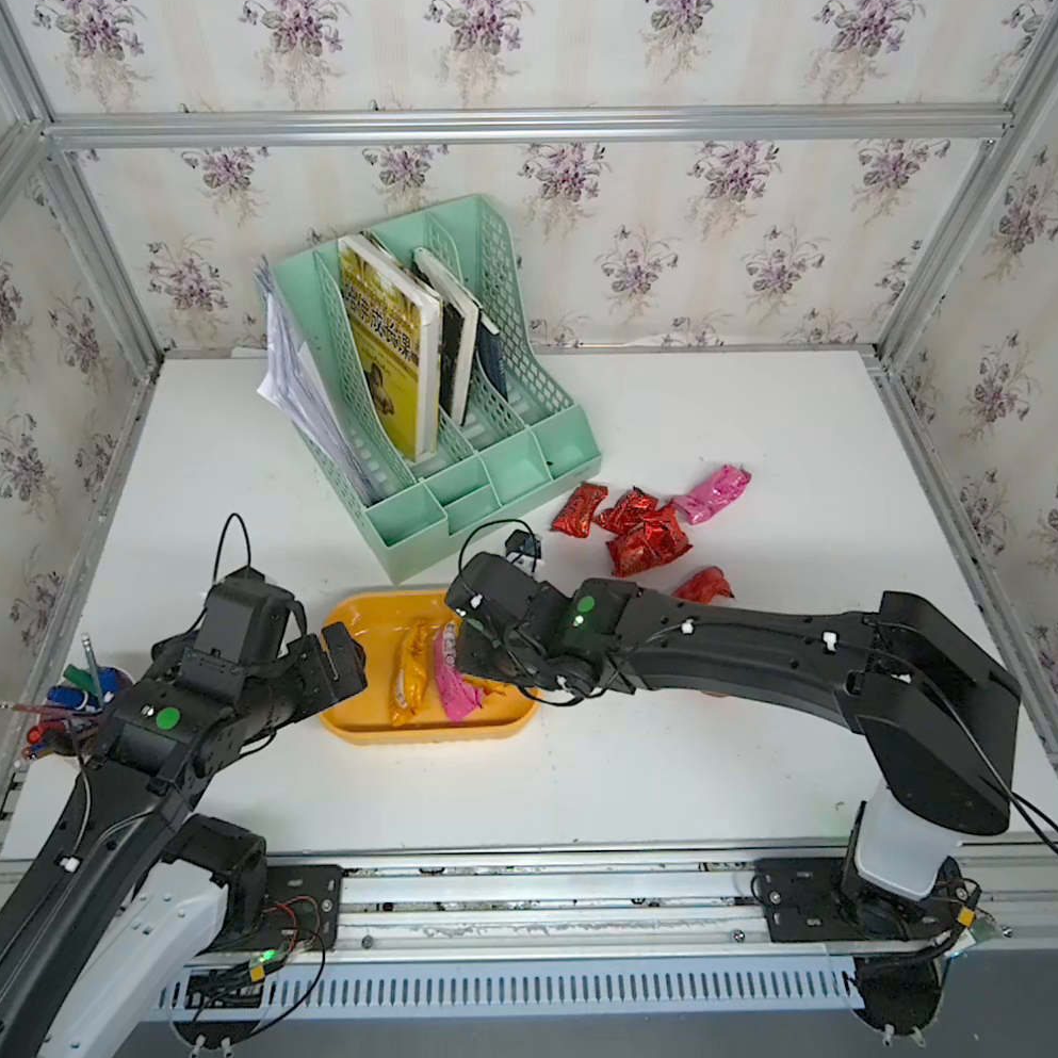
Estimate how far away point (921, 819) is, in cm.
49.4
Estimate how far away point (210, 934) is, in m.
0.621
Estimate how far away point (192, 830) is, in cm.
66.3
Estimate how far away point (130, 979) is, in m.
0.539
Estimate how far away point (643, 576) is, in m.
0.975
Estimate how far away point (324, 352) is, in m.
1.083
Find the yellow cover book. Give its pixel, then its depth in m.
(397, 320), 0.946 m
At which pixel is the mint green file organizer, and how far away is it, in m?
(421, 338), 0.931 m
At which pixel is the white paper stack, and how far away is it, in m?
(288, 380), 0.796 m
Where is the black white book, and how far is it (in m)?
(458, 311), 0.982 m
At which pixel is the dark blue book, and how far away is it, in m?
(492, 361), 1.058 m
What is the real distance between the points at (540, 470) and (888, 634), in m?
0.583
